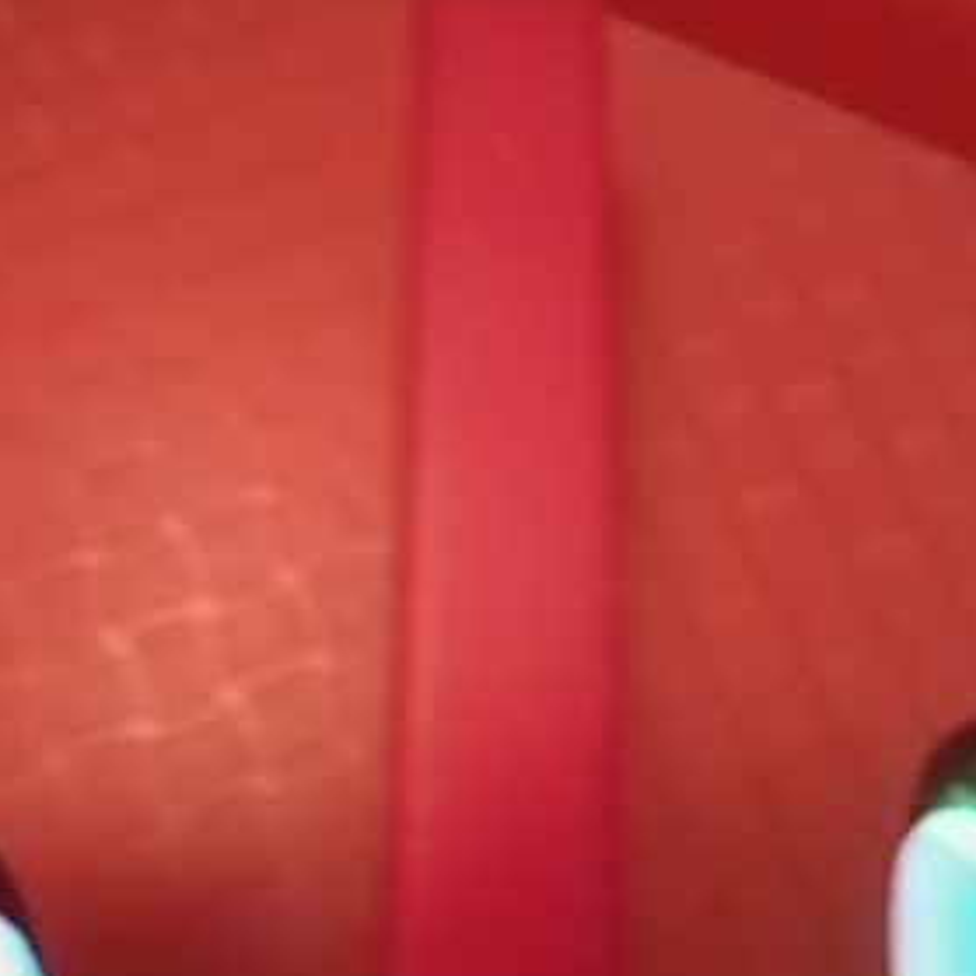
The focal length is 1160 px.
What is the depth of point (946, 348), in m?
0.117
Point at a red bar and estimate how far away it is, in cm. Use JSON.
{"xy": [494, 624], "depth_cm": 8.2}
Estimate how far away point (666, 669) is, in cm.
10.8
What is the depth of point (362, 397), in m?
0.114
